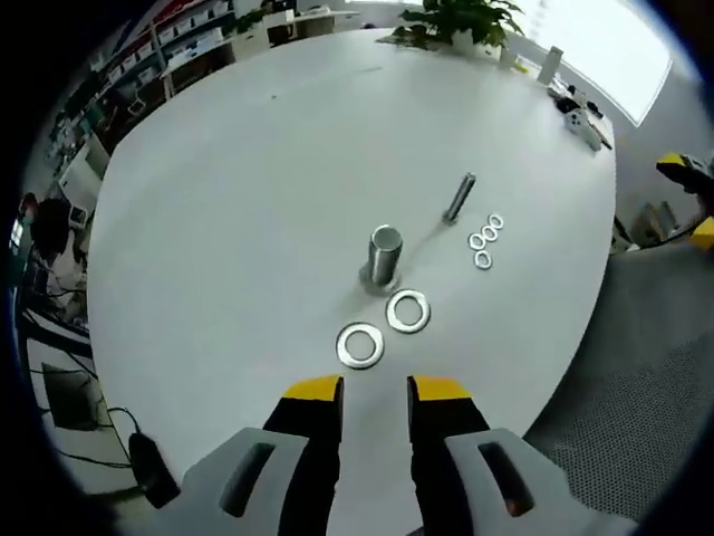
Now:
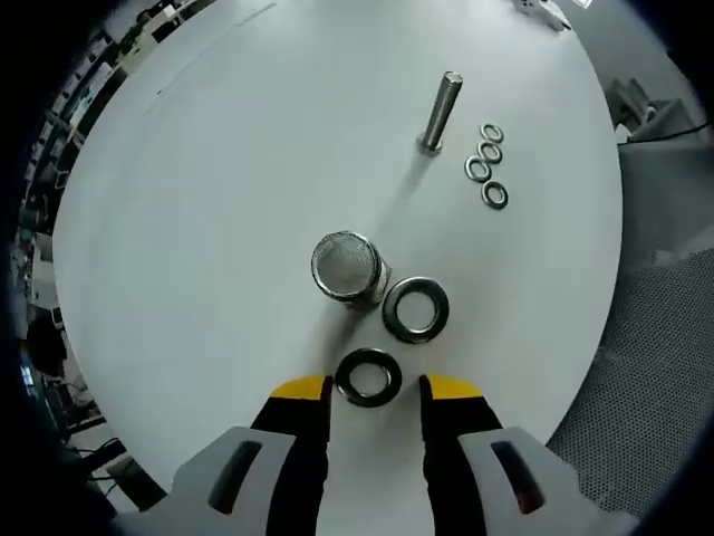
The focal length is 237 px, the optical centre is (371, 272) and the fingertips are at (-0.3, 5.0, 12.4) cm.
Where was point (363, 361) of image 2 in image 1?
[360, 331]
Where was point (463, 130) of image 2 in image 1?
[476, 215]
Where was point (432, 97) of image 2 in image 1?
[457, 187]
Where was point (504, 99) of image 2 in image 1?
[520, 198]
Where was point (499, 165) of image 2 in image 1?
[493, 244]
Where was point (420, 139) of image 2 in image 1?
[445, 212]
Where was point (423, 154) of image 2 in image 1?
[443, 222]
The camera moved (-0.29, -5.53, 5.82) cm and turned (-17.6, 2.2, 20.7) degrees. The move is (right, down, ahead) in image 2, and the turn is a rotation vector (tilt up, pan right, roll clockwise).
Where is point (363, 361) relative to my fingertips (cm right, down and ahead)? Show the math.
In image 1: (360, 331)
Lens distortion: small
Without the rotation = (360, 331) rotated by (17.6, -2.2, -20.7) degrees = (360, 260)
Disparity in y = 260 − 361 = -101 px
Pixels from centre = 260 − 272 = -12 px
Depth = (focal length × move down − pixels from centre × move ahead) ÷ disparity = (237 × (-5.53) − (-12) × 5.82) ÷ (-101) = (-1310.61 − (-69.84)) ÷ (-101) = -1240.77 ÷ (-101) = 12.3 cm
Right of the camera ≈ -0.4 cm
Down from the camera ≈ 4.9 cm
Offset = (right, down, depth) − fingertips = (-0.4, 4.9, 12.3) − (-0.3, 5.0, 12.4) = (-0.1, -0.1, -0.1) cm
Between the fingers? yes
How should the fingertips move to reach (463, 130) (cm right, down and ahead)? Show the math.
In image 1: (476, 215)
Lens distortion: too large to triangulate
Depth ≈ 13.2 cm
Right of the camera ≈ 6.3 cm
Down from the camera ≈ -9.8 cm
Offset = (right, down, depth) − fingertips = (6.3, -9.8, 13.2) − (-0.3, 5.0, 12.4) = (6.6, -14.8, 0.8) cm
Between the fingers? no
